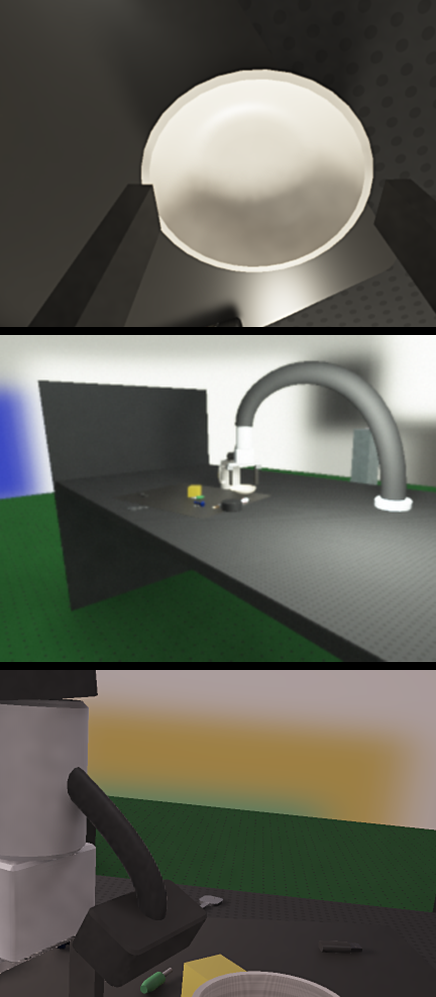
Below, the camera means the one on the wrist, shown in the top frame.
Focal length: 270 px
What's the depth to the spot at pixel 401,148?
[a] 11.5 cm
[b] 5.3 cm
[a] 11.5 cm
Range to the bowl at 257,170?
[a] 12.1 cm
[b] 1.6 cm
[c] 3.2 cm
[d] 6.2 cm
[a] 12.1 cm
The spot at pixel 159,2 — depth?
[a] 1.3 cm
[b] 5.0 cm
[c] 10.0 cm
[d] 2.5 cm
[c] 10.0 cm
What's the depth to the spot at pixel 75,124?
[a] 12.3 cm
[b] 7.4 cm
[a] 12.3 cm
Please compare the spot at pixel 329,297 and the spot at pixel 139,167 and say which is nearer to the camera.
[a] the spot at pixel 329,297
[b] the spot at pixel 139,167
[b] the spot at pixel 139,167
